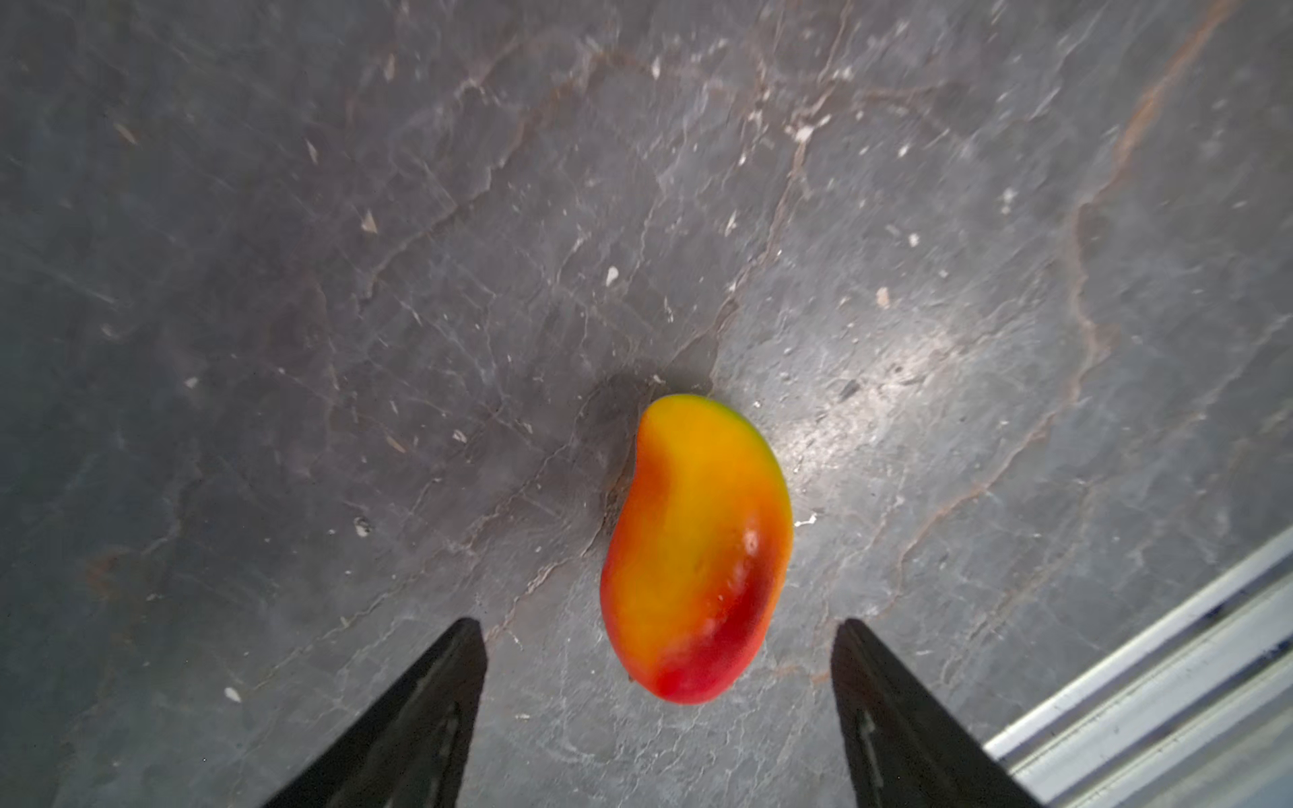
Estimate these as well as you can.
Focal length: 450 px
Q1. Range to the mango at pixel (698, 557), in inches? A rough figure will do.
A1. That's 5 inches.

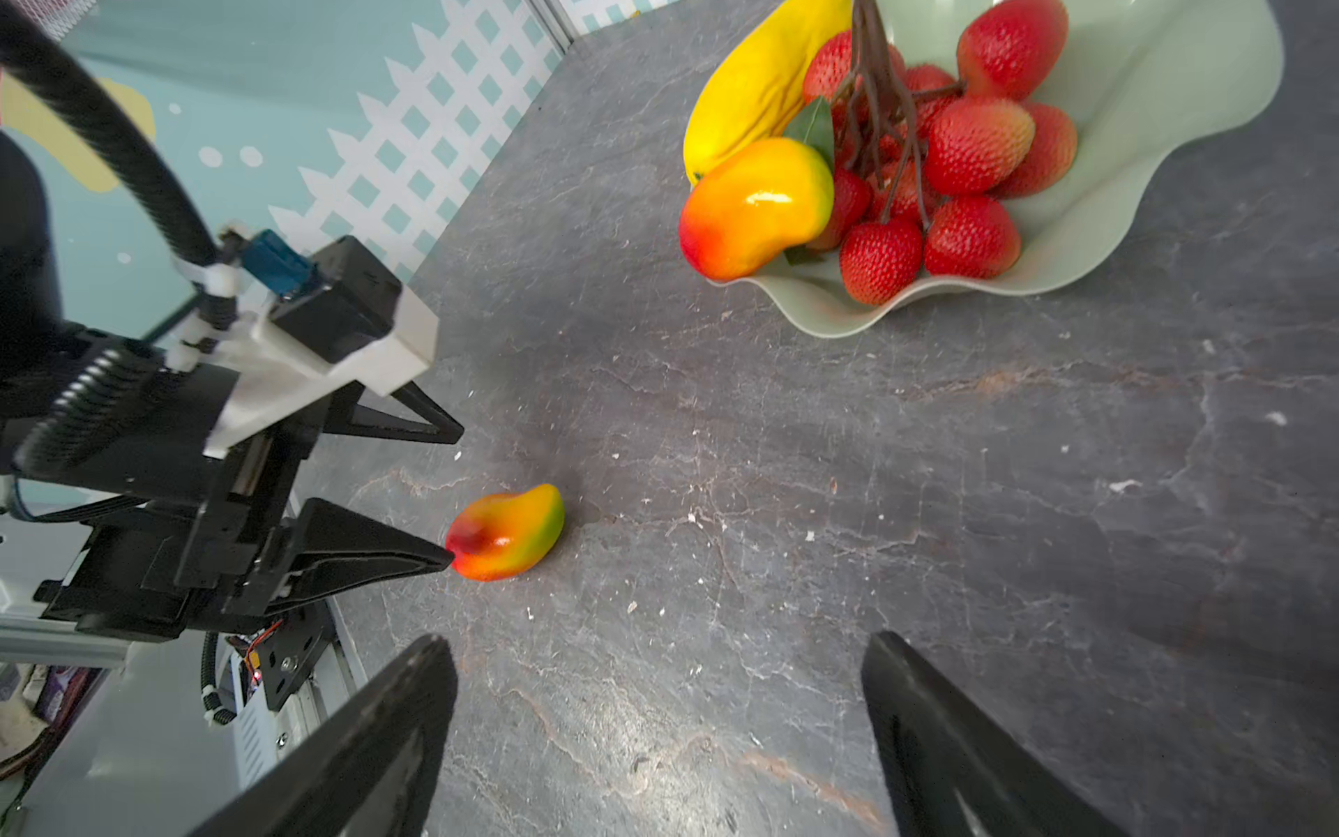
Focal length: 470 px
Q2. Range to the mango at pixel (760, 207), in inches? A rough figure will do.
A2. That's 8 inches.

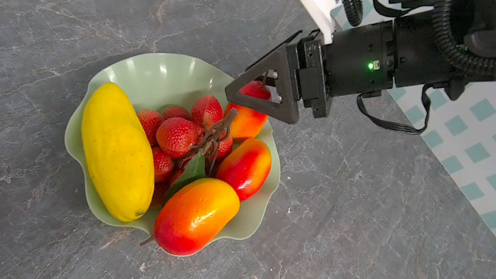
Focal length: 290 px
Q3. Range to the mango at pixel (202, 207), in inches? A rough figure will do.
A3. That's 10 inches.

